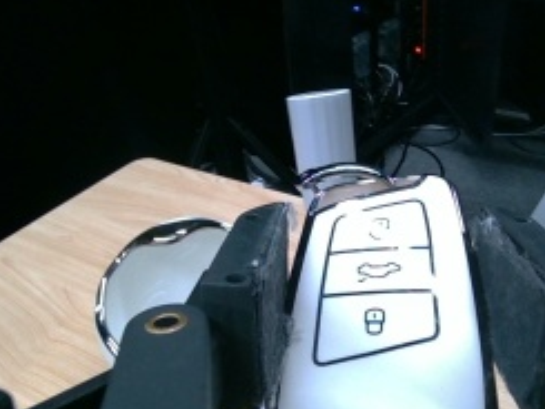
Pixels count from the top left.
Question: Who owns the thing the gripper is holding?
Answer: The photo can't tell me who owns it.

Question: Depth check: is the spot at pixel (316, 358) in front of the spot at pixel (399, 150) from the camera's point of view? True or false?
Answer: True.

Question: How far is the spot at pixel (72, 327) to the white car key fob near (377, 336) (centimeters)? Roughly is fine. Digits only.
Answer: 45

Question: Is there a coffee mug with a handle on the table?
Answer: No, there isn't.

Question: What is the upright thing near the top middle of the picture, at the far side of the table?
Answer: It's a plain white cylinder, though I can't tell what it's for.

